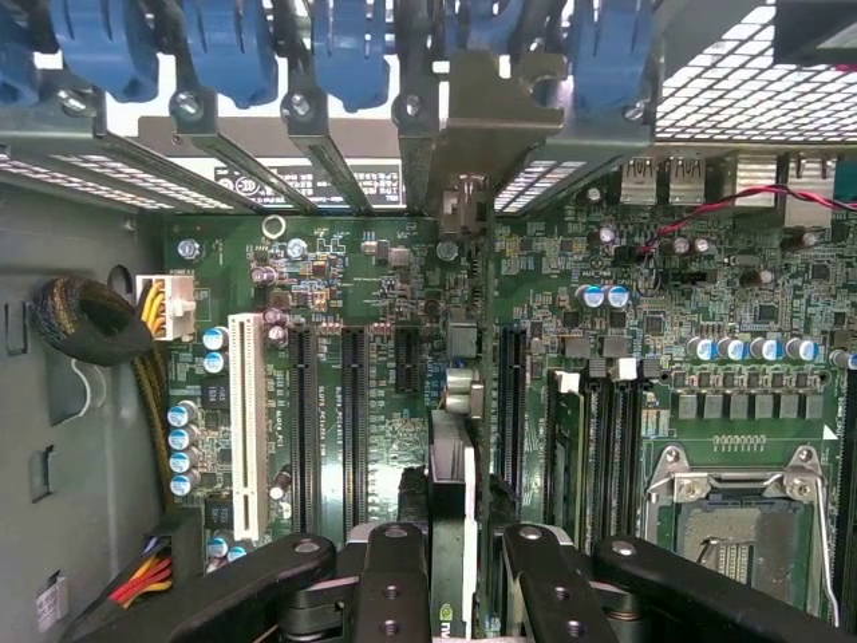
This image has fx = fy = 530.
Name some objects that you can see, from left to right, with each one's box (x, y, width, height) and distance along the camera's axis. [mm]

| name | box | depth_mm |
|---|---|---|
| blue plastic clip | [51, 0, 108, 103] | 81 |
| white power connector | [135, 275, 62, 67] | 185 |
| green motherboard | [166, 200, 691, 416] | 206 |
| blue plastic clip | [183, 0, 96, 109] | 80 |
| white PCI slot | [228, 313, 41, 228] | 194 |
| silver capacitor | [269, 468, 23, 33] | 205 |
| black PCI slot | [289, 328, 31, 204] | 204 |
| blue plastic clip | [312, 0, 78, 113] | 84 |
| black PCI slot | [341, 328, 27, 206] | 203 |
| black PCI slot | [394, 327, 26, 67] | 202 |
| black PCI slot | [497, 328, 29, 166] | 205 |
| blue plastic clip | [566, 0, 87, 117] | 83 |
| silver capacitor | [716, 338, 29, 24] | 202 |
| silver capacitor | [749, 338, 33, 24] | 203 |
| silver capacitor | [785, 338, 33, 24] | 204 |
| silver capacitor | [829, 350, 28, 20] | 208 |

